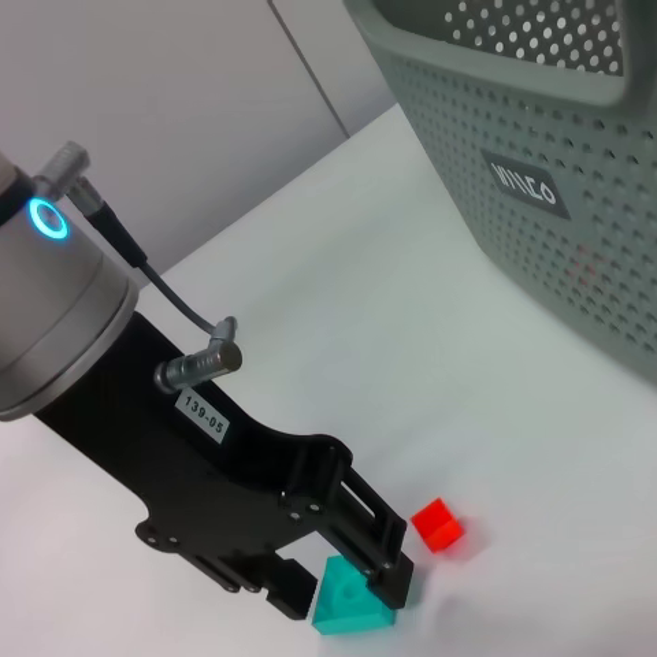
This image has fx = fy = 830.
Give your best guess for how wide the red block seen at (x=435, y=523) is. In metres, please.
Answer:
0.015 m
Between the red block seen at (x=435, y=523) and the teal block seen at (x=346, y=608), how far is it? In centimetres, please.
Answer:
4.7 cm
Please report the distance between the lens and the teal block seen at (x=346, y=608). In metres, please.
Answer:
0.325 m
